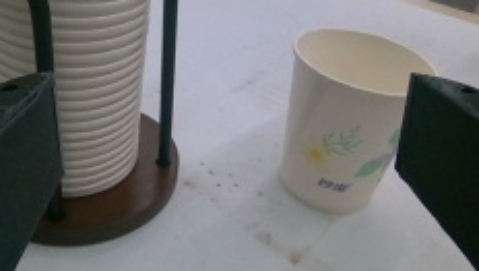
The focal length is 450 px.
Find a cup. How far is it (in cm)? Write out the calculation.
Pixel: (356, 67)
Opposite edges: (295, 198), (376, 35)
Size in the image = √((376 − 295)² + (198 − 35)²) = 182 px
True size ≈ 10.1 cm
Distance = focal length × true size / size in the image = 450 × 10.1 / 182 = 25.0 cm
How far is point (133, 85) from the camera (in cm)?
20.9
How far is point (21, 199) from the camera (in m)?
0.08
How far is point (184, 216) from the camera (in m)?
0.23
